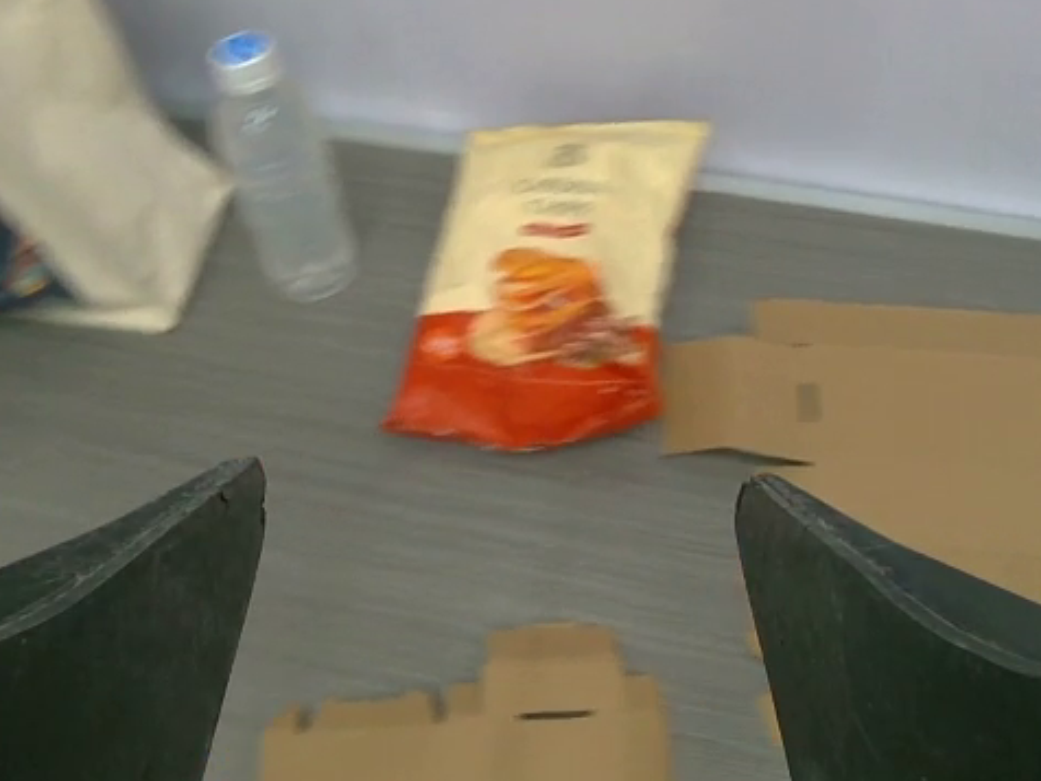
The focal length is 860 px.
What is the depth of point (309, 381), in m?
0.606
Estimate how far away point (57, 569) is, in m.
0.096
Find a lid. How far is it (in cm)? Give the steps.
Location: (243, 62)
Endpoints: (213, 72), (274, 52)
Size in pixels = √((274 - 213)² + (72 - 52)²) = 64 px
Physical size ≈ 3.6 cm
Depth = focal length · physical size / size in pixels = 860 · 3.6 / 64 = 48.4 cm
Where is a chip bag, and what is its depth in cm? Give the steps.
Location: (536, 340)
Endpoints: (434, 257), (660, 297)
Size in pixels = √((660 - 434)² + (297 - 257)²) = 230 px
Physical size ≈ 16.8 cm
Depth = focal length · physical size / size in pixels = 860 · 16.8 / 230 = 62.8 cm
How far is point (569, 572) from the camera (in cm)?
53.1
